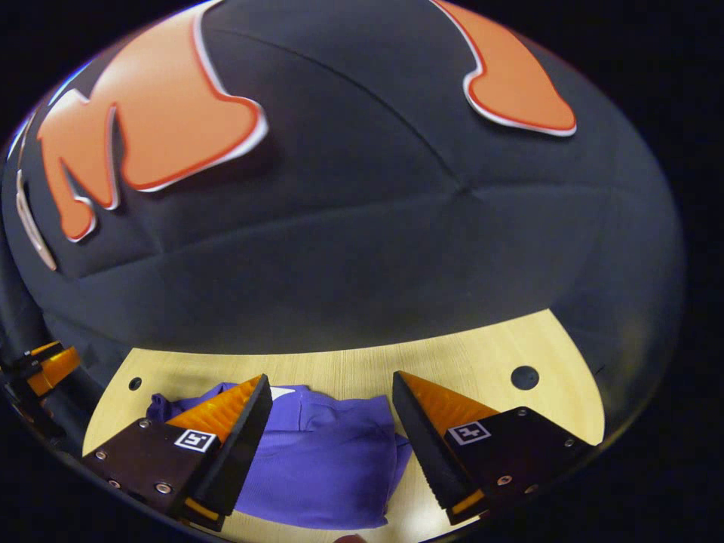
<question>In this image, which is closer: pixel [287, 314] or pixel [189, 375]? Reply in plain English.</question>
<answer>That would be pixel [287, 314].</answer>
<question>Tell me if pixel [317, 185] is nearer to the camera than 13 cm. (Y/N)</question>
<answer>N</answer>
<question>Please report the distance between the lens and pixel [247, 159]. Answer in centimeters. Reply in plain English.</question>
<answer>16.5 cm.</answer>
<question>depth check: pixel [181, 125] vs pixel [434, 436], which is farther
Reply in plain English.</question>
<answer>Pixel [181, 125] is farther.</answer>
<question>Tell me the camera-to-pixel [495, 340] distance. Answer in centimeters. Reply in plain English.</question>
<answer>Roughly 38.8 cm from the viewpoint.</answer>
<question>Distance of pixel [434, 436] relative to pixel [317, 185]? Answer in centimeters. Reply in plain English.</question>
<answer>They're about 20.8 cm apart.</answer>
